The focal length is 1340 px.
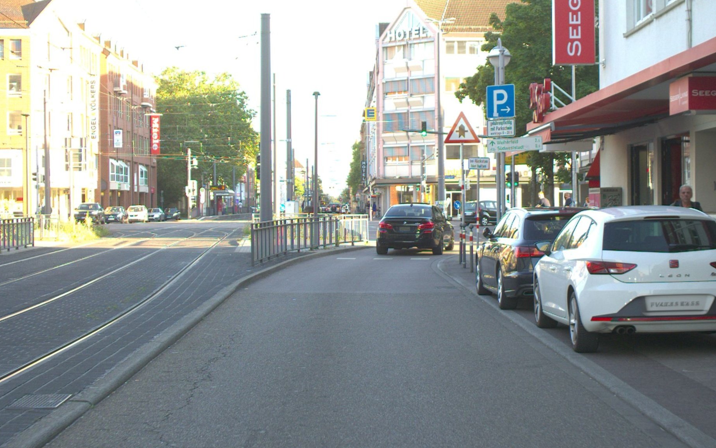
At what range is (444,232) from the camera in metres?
37.4

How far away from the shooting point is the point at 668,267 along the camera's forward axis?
41.6 feet

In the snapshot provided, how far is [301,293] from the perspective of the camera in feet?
73.1

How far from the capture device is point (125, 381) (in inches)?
436

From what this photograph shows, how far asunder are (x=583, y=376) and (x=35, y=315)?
8095 millimetres

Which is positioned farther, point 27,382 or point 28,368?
point 28,368

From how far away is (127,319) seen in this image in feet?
55.4

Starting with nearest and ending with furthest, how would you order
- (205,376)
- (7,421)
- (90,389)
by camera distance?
(7,421)
(90,389)
(205,376)

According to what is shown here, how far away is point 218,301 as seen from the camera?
19614mm

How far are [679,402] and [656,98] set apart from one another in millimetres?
15525

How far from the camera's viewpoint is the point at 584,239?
14297 mm

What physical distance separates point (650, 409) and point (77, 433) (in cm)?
416

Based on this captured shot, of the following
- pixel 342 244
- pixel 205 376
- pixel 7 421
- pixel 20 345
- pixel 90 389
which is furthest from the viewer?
pixel 342 244

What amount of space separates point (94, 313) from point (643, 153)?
55.1 ft

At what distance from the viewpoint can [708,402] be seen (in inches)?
398

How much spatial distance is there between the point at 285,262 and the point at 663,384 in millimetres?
19835

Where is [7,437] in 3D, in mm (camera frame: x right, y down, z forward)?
(-2179, 1314, 8322)

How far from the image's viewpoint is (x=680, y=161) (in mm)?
27732

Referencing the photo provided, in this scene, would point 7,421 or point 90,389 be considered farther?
point 90,389

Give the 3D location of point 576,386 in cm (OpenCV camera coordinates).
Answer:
(184, 136, 1129)

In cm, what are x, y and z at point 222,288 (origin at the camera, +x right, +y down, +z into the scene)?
(-225, 106, 2222)

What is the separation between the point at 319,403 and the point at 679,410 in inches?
105
